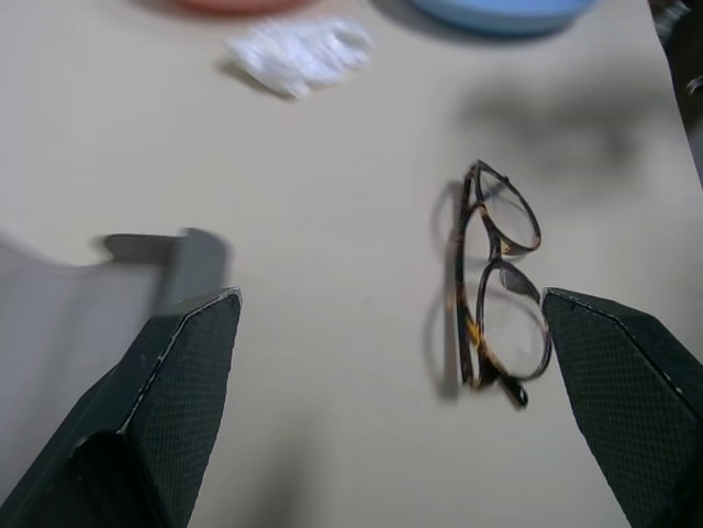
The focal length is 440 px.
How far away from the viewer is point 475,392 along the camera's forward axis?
0.182 metres

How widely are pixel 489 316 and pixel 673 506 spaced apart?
0.144 m

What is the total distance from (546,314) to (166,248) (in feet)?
0.524

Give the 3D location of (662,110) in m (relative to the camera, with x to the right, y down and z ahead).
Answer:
(0.220, -0.109, 0.303)

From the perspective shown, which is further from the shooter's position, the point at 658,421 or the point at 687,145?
the point at 687,145

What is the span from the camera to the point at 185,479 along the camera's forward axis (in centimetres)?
6.9

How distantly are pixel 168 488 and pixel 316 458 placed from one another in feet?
0.326

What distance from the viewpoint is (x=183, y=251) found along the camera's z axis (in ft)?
0.586

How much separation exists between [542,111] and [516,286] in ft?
0.483

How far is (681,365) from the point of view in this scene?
6.4 cm

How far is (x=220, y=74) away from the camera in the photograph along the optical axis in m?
0.310

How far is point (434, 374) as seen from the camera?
7.35 inches

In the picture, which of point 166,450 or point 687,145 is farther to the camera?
point 687,145

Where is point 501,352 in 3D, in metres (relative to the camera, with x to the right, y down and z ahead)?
(0.067, 0.039, 0.193)

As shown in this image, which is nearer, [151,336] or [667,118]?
[151,336]

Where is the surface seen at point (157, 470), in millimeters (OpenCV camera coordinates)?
(-28, 29, 62)

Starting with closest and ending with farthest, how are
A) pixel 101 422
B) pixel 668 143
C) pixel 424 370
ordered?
pixel 101 422, pixel 424 370, pixel 668 143

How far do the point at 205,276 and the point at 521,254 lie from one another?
0.153 meters

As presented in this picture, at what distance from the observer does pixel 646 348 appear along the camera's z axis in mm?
68

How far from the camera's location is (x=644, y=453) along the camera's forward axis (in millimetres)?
67

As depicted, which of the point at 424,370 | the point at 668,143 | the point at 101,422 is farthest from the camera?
the point at 668,143

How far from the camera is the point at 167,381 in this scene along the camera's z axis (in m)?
0.065
